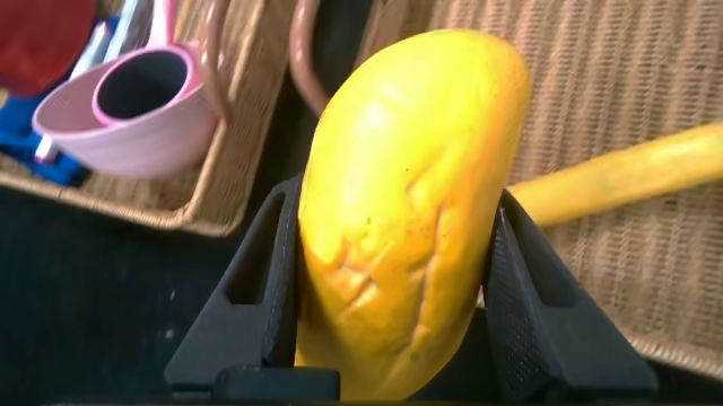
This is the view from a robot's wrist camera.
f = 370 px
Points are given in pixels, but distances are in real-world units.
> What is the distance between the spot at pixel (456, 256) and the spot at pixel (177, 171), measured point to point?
26.1 centimeters
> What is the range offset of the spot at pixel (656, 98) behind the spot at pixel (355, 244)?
19.2 centimeters
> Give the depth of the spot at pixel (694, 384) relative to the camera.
24.0 centimeters
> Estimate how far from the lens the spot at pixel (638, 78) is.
28.1 centimeters
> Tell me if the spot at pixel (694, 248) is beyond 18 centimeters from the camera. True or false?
True
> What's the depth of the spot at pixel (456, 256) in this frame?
8.7 centimeters
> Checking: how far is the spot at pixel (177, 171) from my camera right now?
28.5 centimeters
